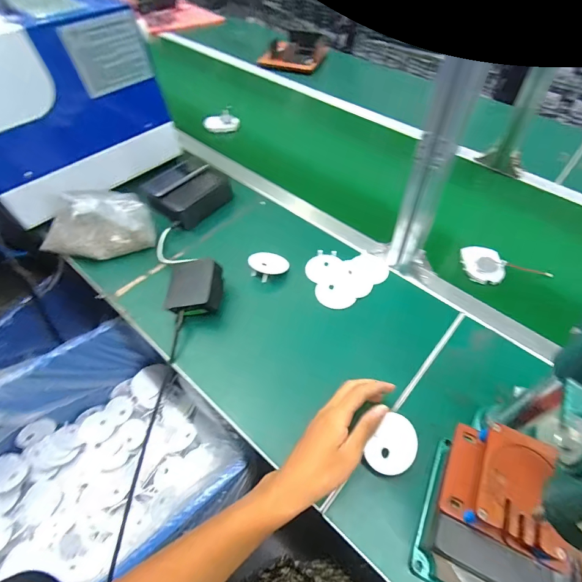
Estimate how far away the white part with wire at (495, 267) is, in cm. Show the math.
Edges: (471, 246), (551, 278)
Physical size ≈ 15.1 cm
Size in the image = sqrt((551 - 471)^2 + (278 - 246)^2) = 86 px
Focal length ≈ 340 px
Depth = focal length * physical size / size in the image = 340 * 15.1 / 86 = 59.7 cm
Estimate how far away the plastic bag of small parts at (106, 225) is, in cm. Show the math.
Edges: (45, 236), (156, 235)
Physical size ≈ 18.3 cm
Size in the image = sqrt((156 - 45)^2 + (236 - 235)^2) = 111 px
Depth = focal length * physical size / size in the image = 340 * 18.3 / 111 = 56.1 cm
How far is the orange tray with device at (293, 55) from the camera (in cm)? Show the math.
Edges: (256, 63), (329, 42)
Physical size ≈ 25.5 cm
Size in the image = sqrt((329 - 256)^2 + (63 - 42)^2) = 76 px
Depth = focal length * physical size / size in the image = 340 * 25.5 / 76 = 114.1 cm
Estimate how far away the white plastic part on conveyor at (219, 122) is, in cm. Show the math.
Edges: (202, 125), (240, 123)
Physical size ≈ 9.5 cm
Size in the image = sqrt((240 - 202)^2 + (125 - 123)^2) = 38 px
Depth = focal length * physical size / size in the image = 340 * 9.5 / 38 = 85.0 cm
